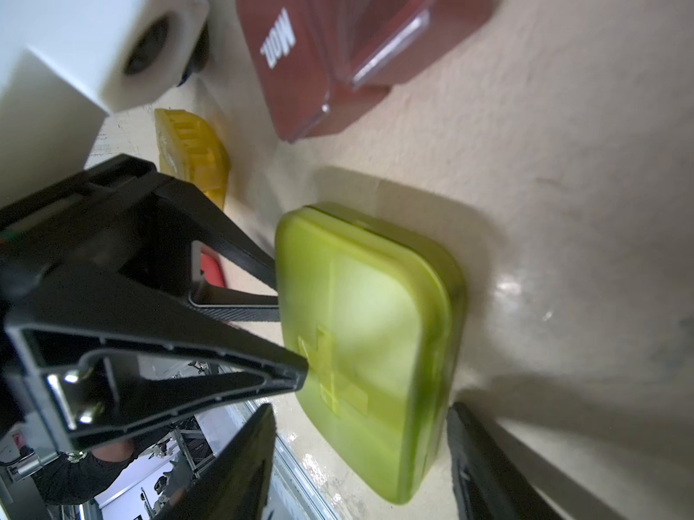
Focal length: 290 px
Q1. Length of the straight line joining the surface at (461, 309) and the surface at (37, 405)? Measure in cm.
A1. 13.9 cm

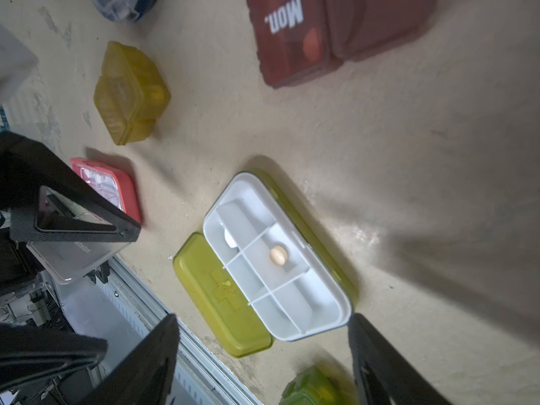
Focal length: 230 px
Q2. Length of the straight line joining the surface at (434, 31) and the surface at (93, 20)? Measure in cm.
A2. 24.2 cm

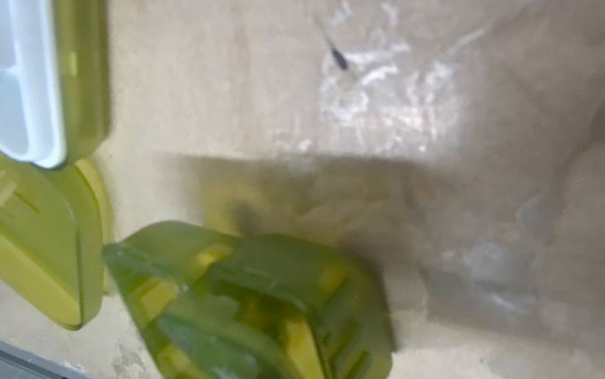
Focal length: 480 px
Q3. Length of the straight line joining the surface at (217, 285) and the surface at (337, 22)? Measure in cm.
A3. 5.5 cm

